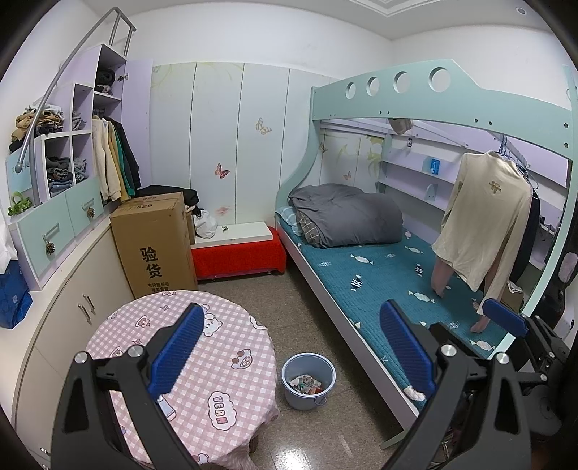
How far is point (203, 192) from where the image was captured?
1.784m

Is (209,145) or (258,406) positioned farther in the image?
(209,145)

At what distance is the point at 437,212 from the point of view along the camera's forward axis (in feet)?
5.462

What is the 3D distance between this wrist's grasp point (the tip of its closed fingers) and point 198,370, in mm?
465

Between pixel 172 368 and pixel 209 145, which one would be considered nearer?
pixel 172 368

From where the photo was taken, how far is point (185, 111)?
55.84 inches

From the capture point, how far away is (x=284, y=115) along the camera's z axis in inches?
66.97

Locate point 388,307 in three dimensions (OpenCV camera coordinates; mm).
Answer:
(50, 34, 103)

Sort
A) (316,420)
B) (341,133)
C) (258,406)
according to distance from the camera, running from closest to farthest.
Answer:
(258,406), (316,420), (341,133)

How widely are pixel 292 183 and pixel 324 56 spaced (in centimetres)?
132.2

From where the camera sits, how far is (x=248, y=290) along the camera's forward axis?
1.773 m

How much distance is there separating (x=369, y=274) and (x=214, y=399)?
117.3 cm

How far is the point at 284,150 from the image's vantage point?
1.852 m

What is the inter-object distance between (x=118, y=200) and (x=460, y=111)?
6.308 ft

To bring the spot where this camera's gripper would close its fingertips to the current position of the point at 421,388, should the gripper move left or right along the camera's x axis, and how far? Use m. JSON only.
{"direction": "right", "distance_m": 0.051}

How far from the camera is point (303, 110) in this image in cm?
172.2

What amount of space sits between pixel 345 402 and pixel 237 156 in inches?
75.90

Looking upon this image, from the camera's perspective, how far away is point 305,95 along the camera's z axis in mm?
1666

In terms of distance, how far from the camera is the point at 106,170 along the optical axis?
37.96 inches

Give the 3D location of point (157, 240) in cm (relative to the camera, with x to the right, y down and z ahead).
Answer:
(-77.4, -1.0, 112.3)

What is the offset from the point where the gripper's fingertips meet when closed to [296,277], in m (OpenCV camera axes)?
(0.053, 0.281, 1.854)

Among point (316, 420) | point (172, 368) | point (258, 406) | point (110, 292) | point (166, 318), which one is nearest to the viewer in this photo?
point (172, 368)

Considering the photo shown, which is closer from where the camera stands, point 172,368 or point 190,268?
point 172,368

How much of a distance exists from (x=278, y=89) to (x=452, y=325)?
210.8 cm

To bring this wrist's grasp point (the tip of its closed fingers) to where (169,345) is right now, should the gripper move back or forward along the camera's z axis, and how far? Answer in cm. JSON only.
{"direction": "back", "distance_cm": 5.0}

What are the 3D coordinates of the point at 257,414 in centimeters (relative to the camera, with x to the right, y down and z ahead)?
(-7.0, 35.9, 35.5)

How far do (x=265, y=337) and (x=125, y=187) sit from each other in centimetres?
132.2
